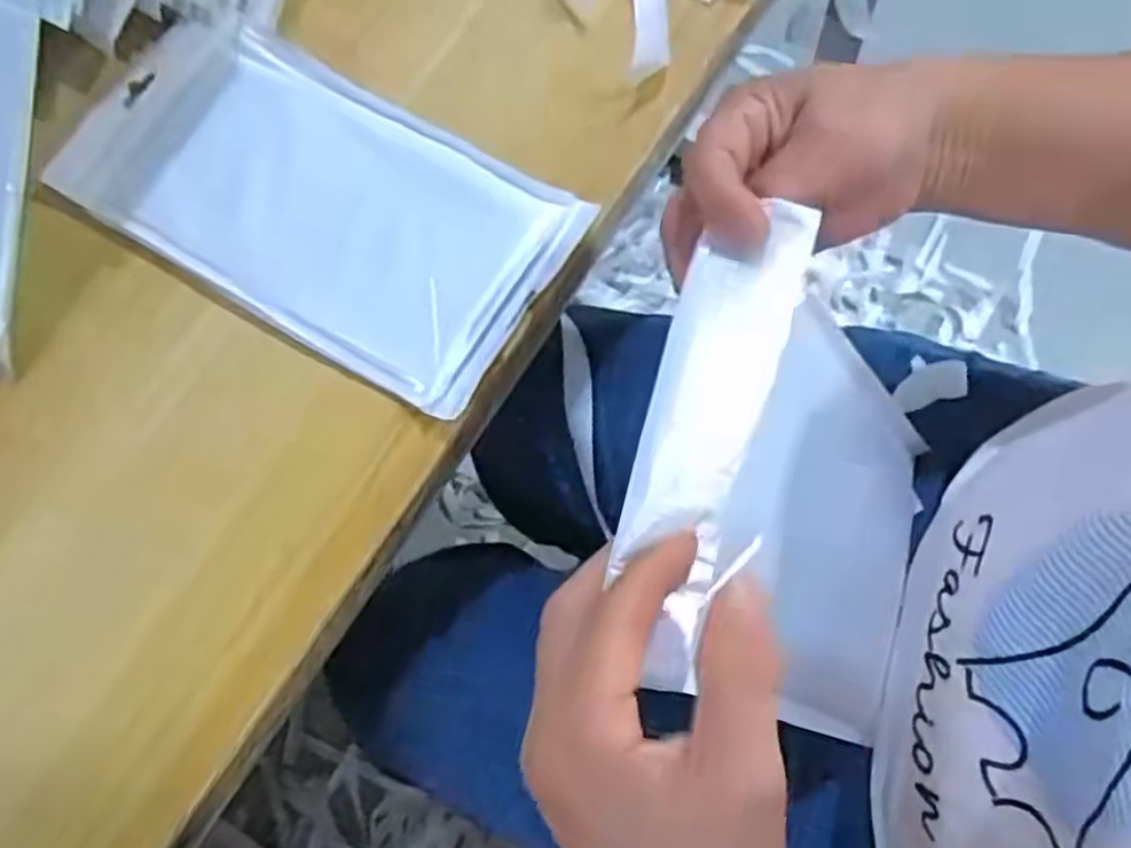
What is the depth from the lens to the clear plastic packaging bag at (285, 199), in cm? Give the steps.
Opposite edges: (95, 104), (514, 333)
True size across the line of sight: about 23.8 cm
Size in the image = sqrt((514 - 95)^2 + (333 - 104)^2) = 477 px
Focal length: about 790 px
Distance from the camera = focal length * true size / size in the image = 790 * 23.8 / 477 = 39.4 cm
